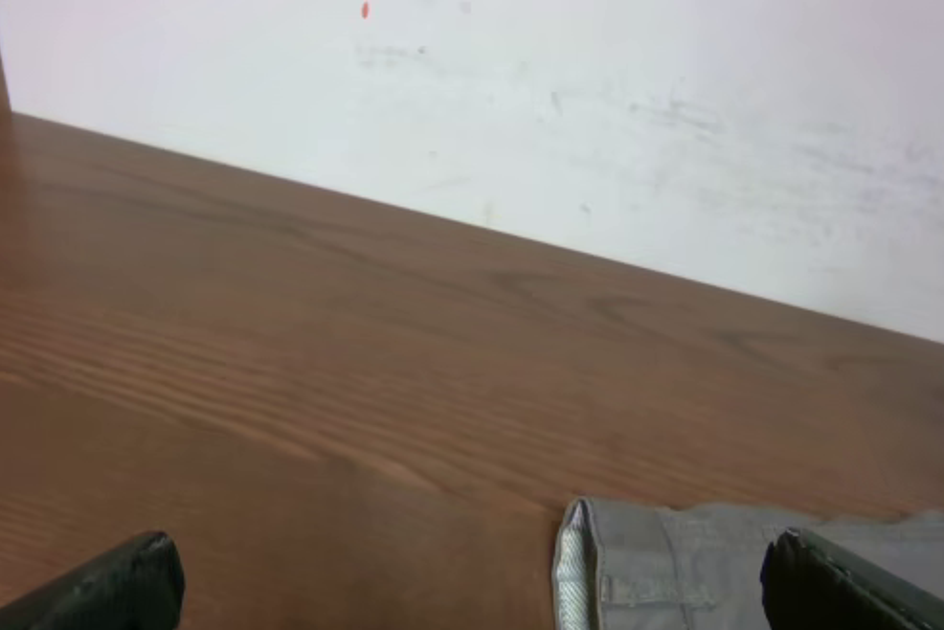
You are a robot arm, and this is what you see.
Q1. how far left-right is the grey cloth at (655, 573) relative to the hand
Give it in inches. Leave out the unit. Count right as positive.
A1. 3.4

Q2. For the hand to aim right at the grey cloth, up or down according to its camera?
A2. down

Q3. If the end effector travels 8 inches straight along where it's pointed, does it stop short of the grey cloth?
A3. no

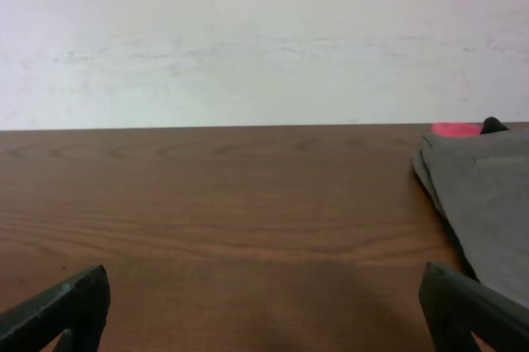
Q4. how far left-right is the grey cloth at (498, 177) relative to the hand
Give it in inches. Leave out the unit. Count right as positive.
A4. 10.4

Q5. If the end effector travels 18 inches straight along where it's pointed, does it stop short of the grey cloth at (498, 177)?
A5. no

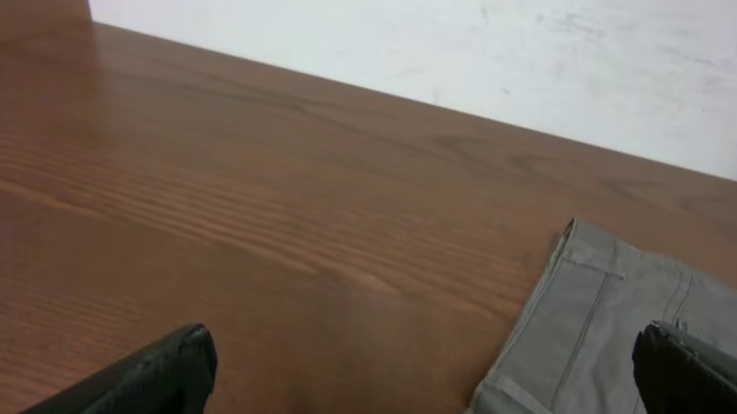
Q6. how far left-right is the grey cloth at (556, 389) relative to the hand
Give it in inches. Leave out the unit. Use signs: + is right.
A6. 3.2

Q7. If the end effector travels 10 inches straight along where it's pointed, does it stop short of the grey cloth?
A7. no

